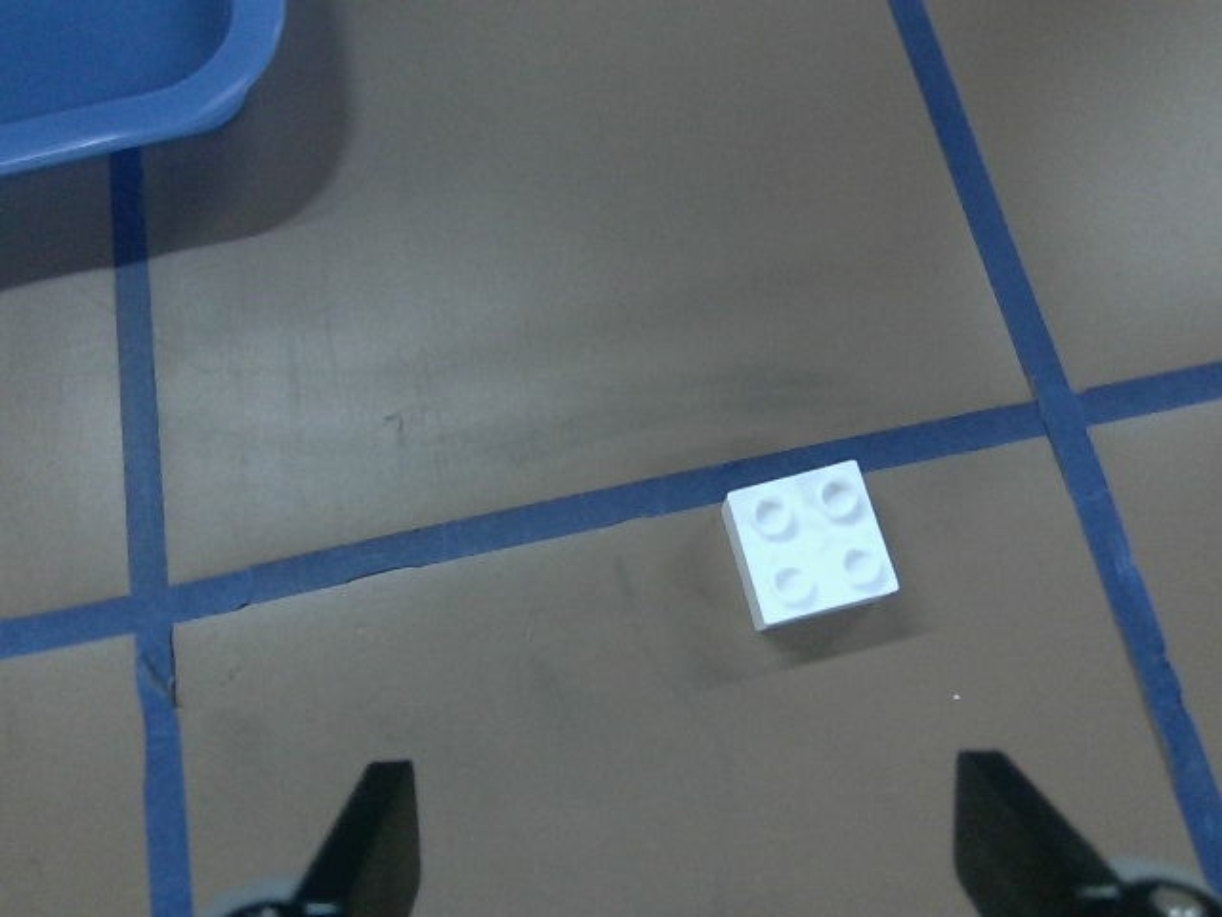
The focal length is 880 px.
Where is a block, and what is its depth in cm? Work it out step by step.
Pixel: (808, 545)
Opposite edges: (738, 564), (876, 525)
Apparent span = sqrt((876 - 738)**2 + (564 - 525)**2) = 143 px
True span ~ 3.3 cm
Depth = focal length * true span / apparent span = 880 * 3.3 / 143 = 20.3 cm
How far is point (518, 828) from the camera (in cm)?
20.8
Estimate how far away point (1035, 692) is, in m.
0.211
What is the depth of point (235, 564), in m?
0.229
